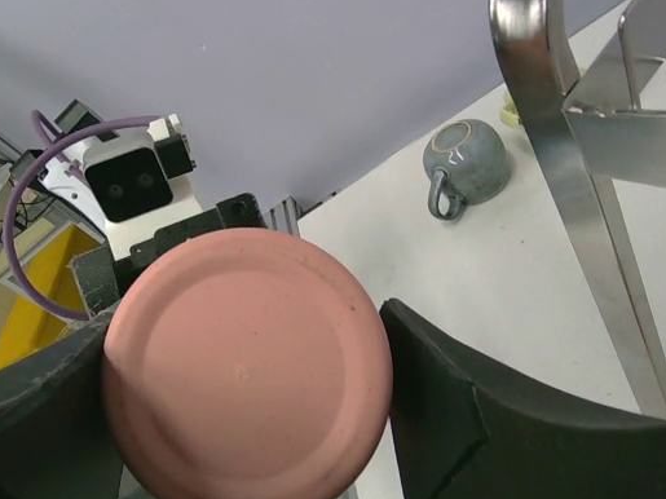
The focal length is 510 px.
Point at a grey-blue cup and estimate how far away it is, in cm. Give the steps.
Pixel: (467, 164)
Edges: (430, 184), (502, 142)
Size in pixels = √((502 - 430)² + (184 - 142)²) = 83 px
True size ≈ 9.7 cm
Depth = focal length × true size / size in pixels = 510 × 9.7 / 83 = 59.6 cm
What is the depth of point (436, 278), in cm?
61.5
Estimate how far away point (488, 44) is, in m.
0.800
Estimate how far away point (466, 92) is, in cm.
84.7
